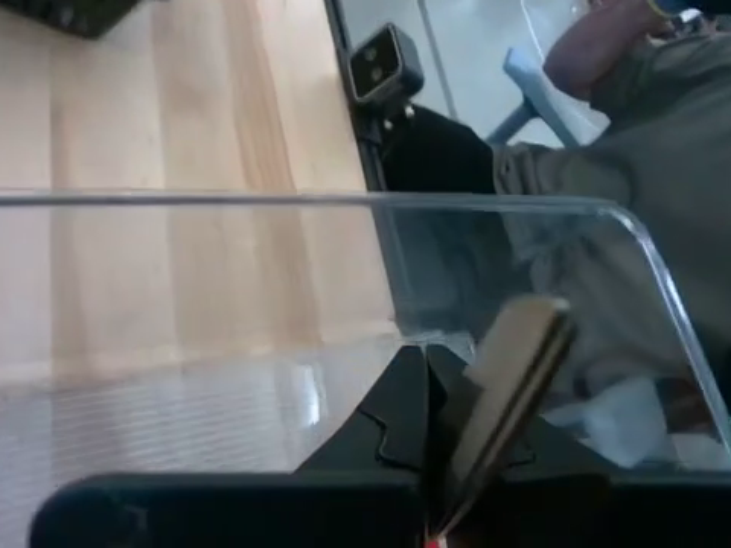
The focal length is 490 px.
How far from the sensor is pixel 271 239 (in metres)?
0.267

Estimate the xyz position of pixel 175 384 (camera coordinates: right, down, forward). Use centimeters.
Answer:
(-7.8, 4.5, 20.4)

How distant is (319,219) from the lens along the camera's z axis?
298 millimetres

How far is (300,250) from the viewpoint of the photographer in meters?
0.278

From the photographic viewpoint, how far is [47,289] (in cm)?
18.5

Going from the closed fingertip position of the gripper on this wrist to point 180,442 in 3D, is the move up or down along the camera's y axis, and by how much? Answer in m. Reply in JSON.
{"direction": "down", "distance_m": 0.047}

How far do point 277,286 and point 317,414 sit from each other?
0.068m

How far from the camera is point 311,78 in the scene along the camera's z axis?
34.2 centimetres

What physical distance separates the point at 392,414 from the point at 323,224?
0.767 feet

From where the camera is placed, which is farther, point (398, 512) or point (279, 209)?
point (279, 209)

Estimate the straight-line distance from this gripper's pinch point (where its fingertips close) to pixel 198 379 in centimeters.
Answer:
13.4

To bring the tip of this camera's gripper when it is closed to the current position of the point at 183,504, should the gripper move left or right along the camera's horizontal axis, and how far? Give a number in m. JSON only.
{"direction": "left", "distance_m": 0.026}

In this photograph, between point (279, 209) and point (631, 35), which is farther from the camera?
point (631, 35)

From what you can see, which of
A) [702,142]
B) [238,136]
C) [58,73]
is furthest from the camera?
[702,142]

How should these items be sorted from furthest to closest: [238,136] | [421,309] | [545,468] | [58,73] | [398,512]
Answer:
[421,309] → [238,136] → [58,73] → [545,468] → [398,512]

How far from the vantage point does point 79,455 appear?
0.564ft

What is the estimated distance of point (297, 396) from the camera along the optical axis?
242 mm

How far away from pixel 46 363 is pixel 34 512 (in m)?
0.049

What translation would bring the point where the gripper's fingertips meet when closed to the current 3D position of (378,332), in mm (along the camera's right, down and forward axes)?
(-5, 15, 188)

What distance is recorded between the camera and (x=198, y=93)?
0.269 meters

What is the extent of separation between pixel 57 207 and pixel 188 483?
20.1cm

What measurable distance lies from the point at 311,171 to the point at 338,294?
0.081 metres

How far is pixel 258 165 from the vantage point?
28.0 centimetres

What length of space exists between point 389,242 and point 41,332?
21.1cm

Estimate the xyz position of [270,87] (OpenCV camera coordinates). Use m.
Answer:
(-0.059, -0.117, 0.310)

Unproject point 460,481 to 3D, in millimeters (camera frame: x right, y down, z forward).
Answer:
(13, 28, 66)

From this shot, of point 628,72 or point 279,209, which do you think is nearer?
point 279,209
